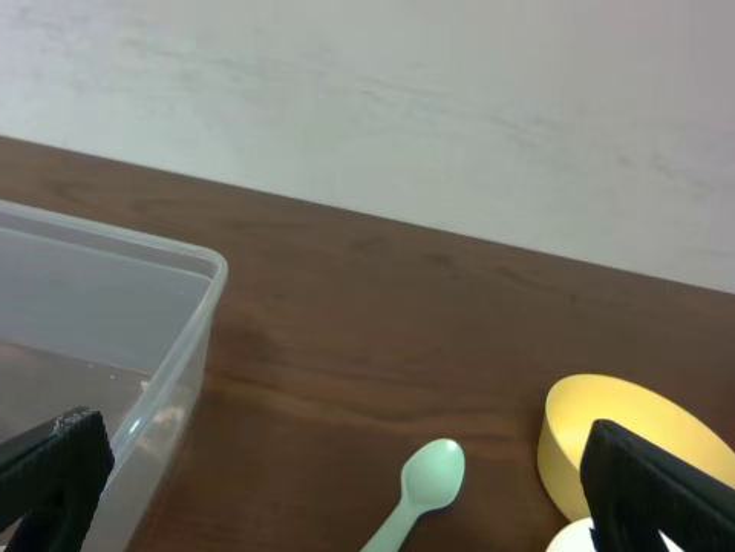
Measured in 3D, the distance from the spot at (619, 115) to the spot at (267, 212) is 40.2 cm.
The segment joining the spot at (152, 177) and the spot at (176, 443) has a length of 39.7 cm.
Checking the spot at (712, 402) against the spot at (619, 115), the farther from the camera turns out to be the spot at (619, 115).
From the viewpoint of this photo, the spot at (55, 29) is 51.1 cm away.
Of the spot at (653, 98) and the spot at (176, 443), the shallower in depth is the spot at (176, 443).
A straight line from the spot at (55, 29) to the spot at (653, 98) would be 64.6 cm long.
